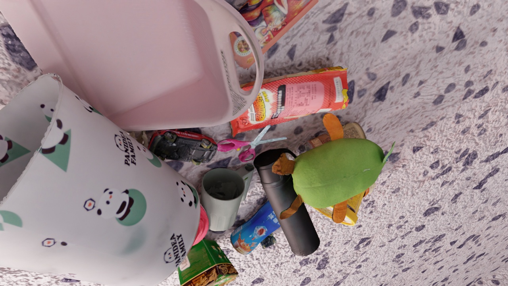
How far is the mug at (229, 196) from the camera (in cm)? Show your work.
Edges: (244, 164), (223, 231)
Actual size across the line of sight ≈ 14.2 cm
Apparent size = √((244 - 223)² + (231 - 164)²) = 70 px
Focal length ≈ 360 px
Distance = focal length × actual size / apparent size = 360 × 14.2 / 70 = 73.0 cm
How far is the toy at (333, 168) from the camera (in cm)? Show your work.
Edges: (336, 116), (280, 219)
Actual size across the line of sight ≈ 22.2 cm
Apparent size = √((336 - 280)² + (219 - 116)²) = 117 px
Distance = focal length × actual size / apparent size = 360 × 22.2 / 117 = 68.3 cm
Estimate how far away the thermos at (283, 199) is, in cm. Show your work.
Edges: (270, 149), (312, 253)
Actual size across the line of sight ≈ 23.5 cm
Apparent size = √((312 - 270)² + (253 - 149)²) = 112 px
Distance = focal length × actual size / apparent size = 360 × 23.5 / 112 = 75.5 cm
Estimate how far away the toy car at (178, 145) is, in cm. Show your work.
Edges: (148, 141), (216, 151)
Actual size across the line of sight ≈ 11.7 cm
Apparent size = √((216 - 148)² + (151 - 141)²) = 69 px
Distance = focal length × actual size / apparent size = 360 × 11.7 / 69 = 61.0 cm
